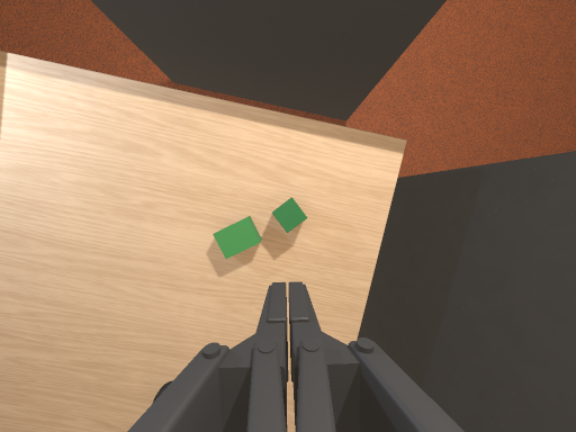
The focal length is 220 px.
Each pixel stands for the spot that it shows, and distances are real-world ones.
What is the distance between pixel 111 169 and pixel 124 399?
48.7 centimetres

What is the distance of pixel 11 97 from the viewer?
415 millimetres

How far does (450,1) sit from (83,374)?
6.182 ft

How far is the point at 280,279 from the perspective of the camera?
0.455 m

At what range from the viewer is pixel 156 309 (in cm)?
45.8

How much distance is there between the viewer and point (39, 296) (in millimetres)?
453

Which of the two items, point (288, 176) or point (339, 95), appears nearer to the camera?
point (288, 176)

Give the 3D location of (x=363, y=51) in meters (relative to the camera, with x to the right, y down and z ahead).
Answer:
(0.201, -0.436, 0.589)

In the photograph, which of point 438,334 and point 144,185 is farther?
point 438,334

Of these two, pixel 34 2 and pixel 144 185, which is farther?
pixel 34 2

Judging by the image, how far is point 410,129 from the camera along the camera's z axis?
43.24 inches

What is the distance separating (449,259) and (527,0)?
1.419 metres

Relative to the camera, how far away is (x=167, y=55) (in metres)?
0.824

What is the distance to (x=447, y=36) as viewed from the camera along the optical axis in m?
1.059

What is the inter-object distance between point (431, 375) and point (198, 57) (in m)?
1.191

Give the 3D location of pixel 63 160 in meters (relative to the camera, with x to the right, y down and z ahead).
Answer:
(-0.431, -0.107, 0.427)

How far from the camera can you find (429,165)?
3.662 ft
